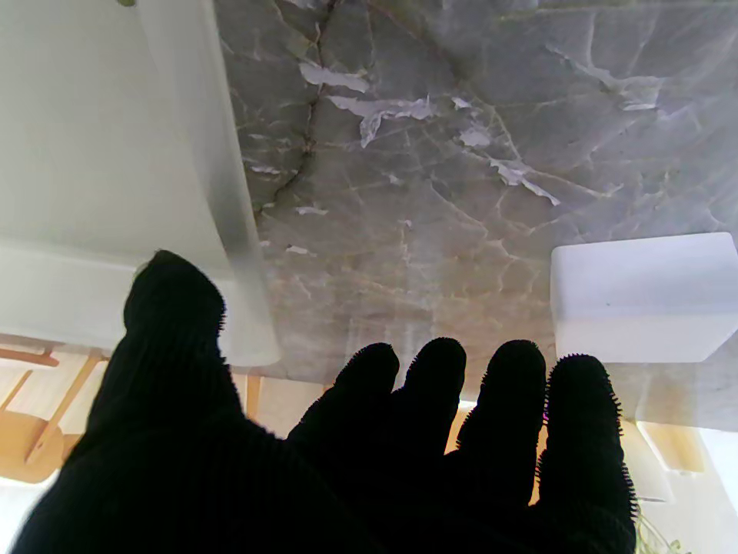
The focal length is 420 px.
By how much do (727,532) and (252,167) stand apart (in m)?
0.49

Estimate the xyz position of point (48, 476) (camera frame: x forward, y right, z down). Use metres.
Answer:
(0.353, -0.280, 0.174)

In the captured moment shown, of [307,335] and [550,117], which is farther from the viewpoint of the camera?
[307,335]

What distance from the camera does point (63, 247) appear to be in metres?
0.20

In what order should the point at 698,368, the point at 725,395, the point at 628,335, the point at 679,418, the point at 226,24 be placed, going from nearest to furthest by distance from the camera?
the point at 226,24, the point at 628,335, the point at 698,368, the point at 725,395, the point at 679,418

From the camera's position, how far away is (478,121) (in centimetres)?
11.6

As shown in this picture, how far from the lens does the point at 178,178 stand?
147 millimetres

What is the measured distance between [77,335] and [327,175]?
16.4 cm

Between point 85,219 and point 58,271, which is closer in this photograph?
point 85,219

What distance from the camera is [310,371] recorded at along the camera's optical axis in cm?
38.9

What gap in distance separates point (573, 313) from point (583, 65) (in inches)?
3.39

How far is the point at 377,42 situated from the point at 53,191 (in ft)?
0.46

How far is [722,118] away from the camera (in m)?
0.11

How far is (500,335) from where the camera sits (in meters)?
0.26

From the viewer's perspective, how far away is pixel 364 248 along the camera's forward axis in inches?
7.17

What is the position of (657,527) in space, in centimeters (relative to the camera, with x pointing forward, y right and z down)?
(36.1, 24.8, 21.5)

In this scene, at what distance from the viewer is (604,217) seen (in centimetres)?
14.8

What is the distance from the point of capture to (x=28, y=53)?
0.11 meters

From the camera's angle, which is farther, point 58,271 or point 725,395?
point 725,395

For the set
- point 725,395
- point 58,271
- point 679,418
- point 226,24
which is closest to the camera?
point 226,24

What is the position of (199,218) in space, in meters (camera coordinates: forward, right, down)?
(0.169, -0.069, -0.023)

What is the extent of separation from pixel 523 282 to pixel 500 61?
0.379 feet
